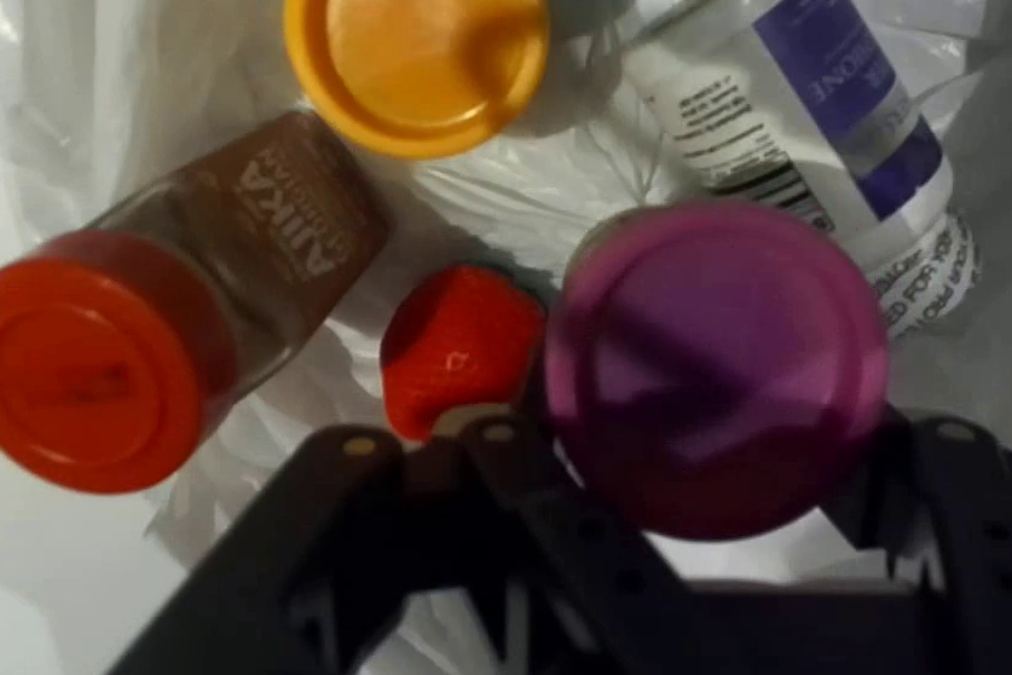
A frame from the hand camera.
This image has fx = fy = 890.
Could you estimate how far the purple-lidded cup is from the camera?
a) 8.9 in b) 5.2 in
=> b
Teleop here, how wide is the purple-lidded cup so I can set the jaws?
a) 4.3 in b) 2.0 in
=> b
